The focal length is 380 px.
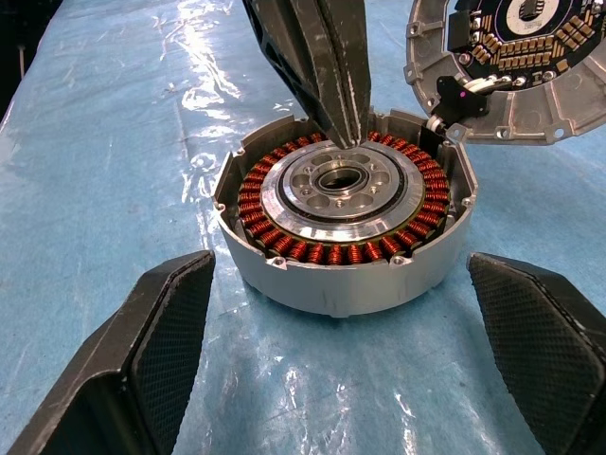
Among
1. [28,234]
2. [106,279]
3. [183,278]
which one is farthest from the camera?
[28,234]

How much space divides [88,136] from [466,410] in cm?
26.4

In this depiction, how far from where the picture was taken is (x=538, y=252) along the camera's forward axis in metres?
0.140

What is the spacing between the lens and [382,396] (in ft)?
0.368

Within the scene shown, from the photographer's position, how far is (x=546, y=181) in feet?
0.545

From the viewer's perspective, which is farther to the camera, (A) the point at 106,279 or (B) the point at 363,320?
(A) the point at 106,279

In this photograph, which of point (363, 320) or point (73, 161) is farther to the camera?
point (73, 161)

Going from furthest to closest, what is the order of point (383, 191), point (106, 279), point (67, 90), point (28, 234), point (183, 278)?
point (67, 90) > point (28, 234) > point (106, 279) > point (383, 191) > point (183, 278)

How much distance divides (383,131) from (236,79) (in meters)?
0.162

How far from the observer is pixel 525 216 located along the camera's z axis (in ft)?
0.503

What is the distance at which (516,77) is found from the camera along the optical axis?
123mm

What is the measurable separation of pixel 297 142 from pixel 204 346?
92mm

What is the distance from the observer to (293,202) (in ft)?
0.430

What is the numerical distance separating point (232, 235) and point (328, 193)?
3.6 centimetres

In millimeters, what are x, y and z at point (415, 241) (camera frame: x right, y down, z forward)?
(36, 4, 114)

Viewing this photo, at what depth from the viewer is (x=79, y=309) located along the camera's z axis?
0.490 feet

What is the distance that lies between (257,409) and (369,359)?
3.9cm

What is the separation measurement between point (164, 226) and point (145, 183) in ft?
0.131

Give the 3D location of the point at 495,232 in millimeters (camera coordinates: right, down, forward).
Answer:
(80, 1, 150)

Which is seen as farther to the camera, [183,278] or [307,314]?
[307,314]

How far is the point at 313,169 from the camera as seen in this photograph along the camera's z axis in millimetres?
142

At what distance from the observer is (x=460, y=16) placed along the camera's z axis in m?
0.135

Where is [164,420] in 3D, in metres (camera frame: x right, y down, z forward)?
(-0.025, 0.035, 0.068)
